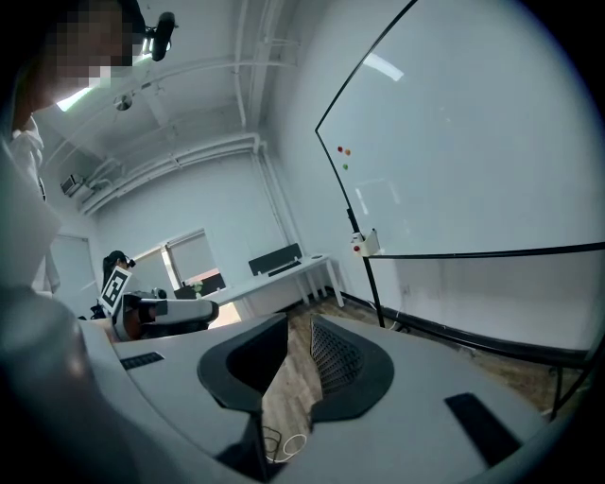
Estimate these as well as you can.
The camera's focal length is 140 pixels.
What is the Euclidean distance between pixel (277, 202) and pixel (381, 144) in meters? Roughly 1.98 m.
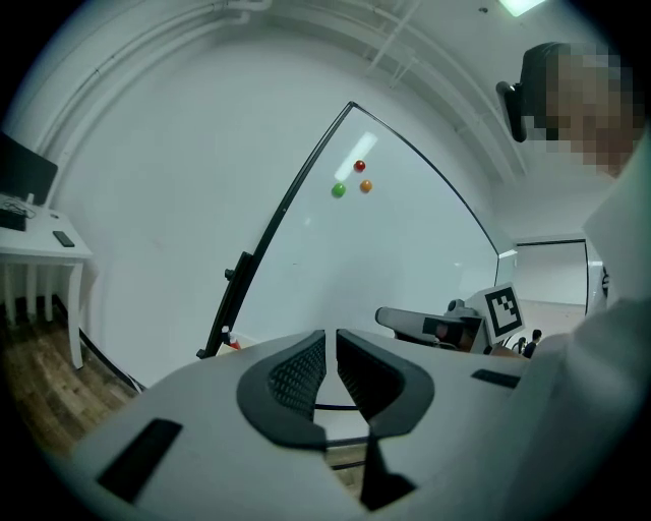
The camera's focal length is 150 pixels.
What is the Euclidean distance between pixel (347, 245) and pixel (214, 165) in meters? Roughly 0.37 m.
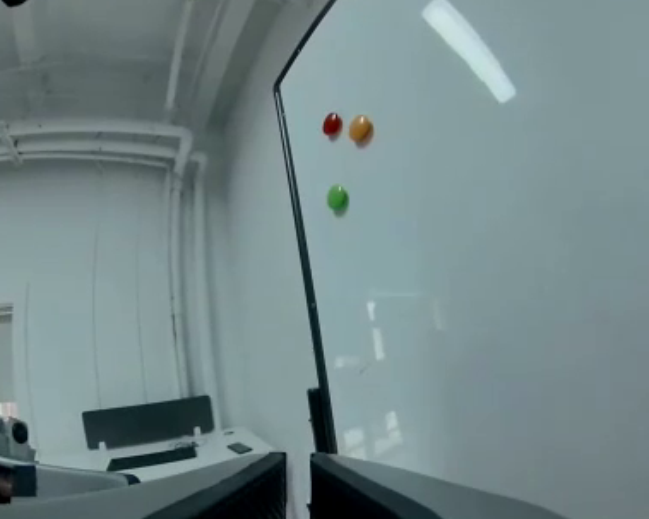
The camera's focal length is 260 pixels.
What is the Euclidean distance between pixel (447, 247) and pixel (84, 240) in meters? Roughly 2.13 m.
